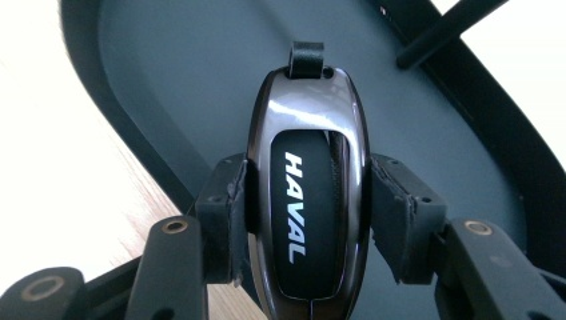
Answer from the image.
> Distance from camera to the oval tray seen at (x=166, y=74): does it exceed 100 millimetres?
Yes.
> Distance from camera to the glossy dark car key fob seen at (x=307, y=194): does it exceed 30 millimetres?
Yes.
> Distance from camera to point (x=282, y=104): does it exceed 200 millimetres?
No.
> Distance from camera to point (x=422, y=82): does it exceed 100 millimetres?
Yes.
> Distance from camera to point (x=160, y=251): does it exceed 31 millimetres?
Yes.
